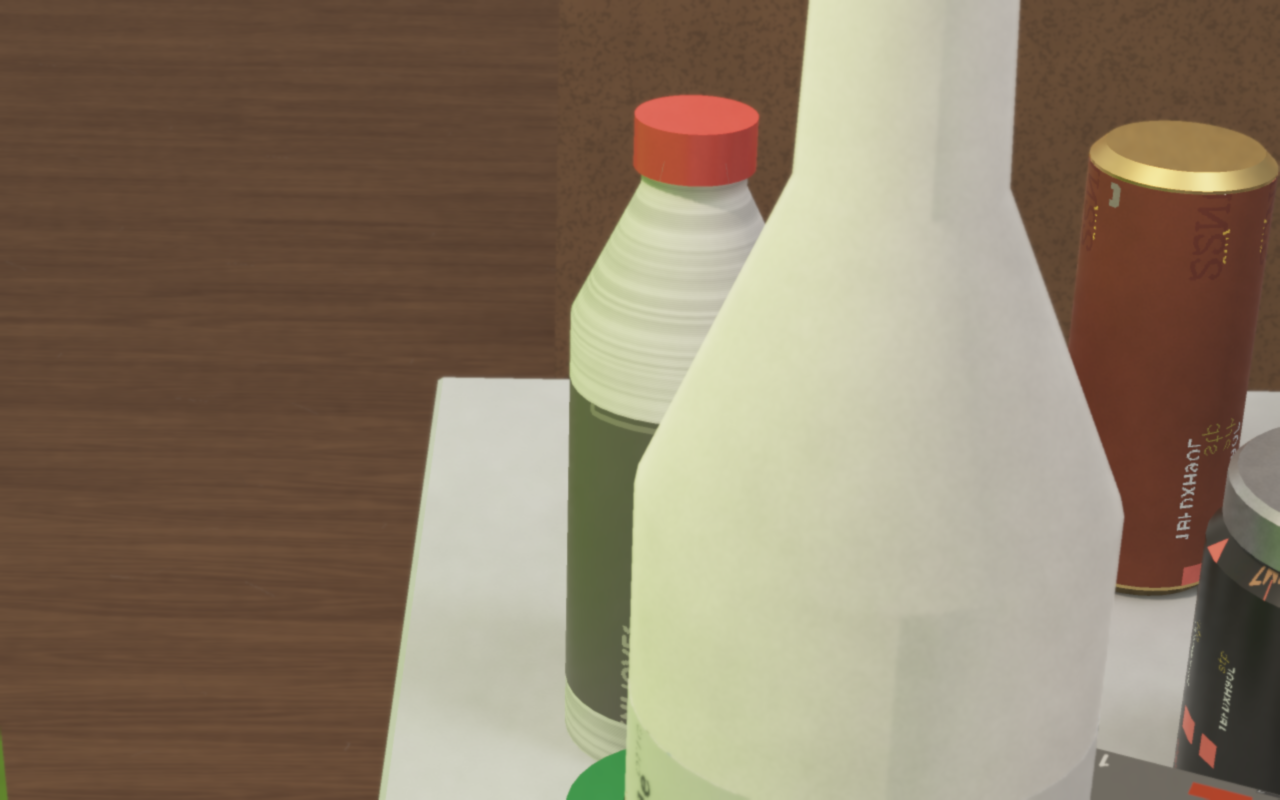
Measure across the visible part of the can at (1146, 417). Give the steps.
Physical size ≈ 14.0 cm
Edge pixels: (1122, 592), (1189, 122)
Size in the image = √((1189 − 1122)² + (592 − 122)²) = 475 px
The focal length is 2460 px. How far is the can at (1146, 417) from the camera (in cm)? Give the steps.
Distance from the camera = focal length × physical size / size in the image = 2460 × 14.0 / 475 = 72.5 cm
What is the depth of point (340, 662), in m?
2.007
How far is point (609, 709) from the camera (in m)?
0.638
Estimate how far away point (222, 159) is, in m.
3.099
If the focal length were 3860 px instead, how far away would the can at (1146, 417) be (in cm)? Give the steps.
Distance from the camera = focal length × physical size / size in the image = 3860 × 14.0 / 475 = 113.8 cm
